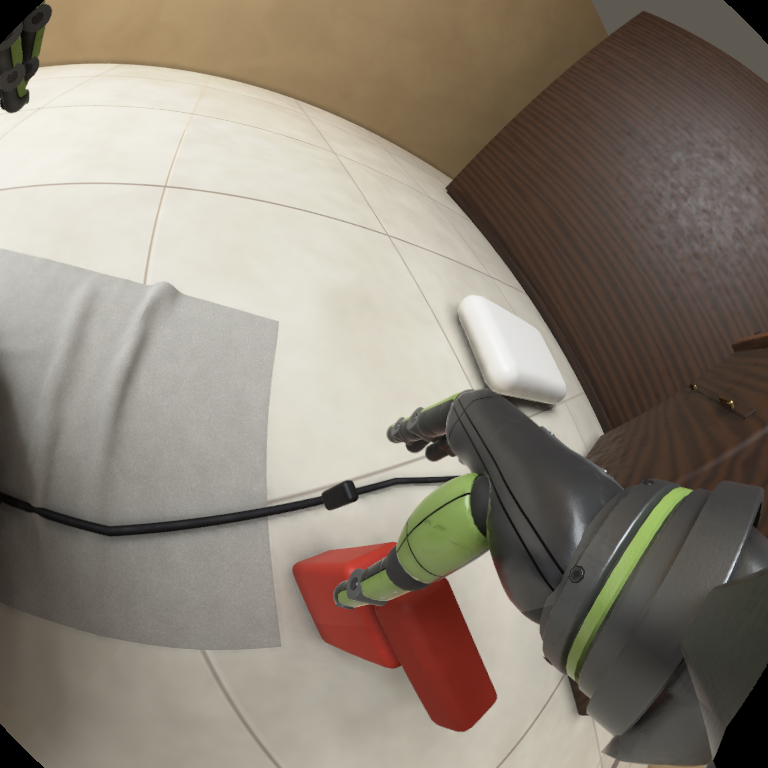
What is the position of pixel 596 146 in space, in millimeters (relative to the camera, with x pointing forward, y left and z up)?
(1059, -1179, 1318)

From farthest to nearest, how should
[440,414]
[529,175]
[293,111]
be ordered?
1. [529,175]
2. [293,111]
3. [440,414]

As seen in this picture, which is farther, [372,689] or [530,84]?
[530,84]

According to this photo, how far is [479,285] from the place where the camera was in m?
1.048

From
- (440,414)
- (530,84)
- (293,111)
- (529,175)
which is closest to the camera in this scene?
(440,414)

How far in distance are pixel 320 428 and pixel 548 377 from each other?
63.8cm

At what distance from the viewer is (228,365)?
349mm

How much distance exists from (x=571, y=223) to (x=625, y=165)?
502 millimetres

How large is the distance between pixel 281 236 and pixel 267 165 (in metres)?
0.357

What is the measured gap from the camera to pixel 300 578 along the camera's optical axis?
250 mm

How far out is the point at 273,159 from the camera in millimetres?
698

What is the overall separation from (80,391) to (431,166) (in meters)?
2.902

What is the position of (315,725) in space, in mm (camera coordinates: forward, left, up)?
(174, 72, -359)

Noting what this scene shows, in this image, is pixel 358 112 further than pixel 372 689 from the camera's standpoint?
Yes

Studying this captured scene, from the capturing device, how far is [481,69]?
4.581ft

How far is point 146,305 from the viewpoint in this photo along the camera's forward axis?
29.5 centimetres

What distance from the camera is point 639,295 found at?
3.554 ft

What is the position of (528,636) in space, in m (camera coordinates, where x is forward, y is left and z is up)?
(0.385, -0.263, -0.459)

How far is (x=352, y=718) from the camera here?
19.6 centimetres

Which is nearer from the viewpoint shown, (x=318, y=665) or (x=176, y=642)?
(x=176, y=642)

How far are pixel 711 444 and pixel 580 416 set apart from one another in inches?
32.93

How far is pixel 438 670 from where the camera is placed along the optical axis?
5.42 inches

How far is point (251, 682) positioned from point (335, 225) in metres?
0.835
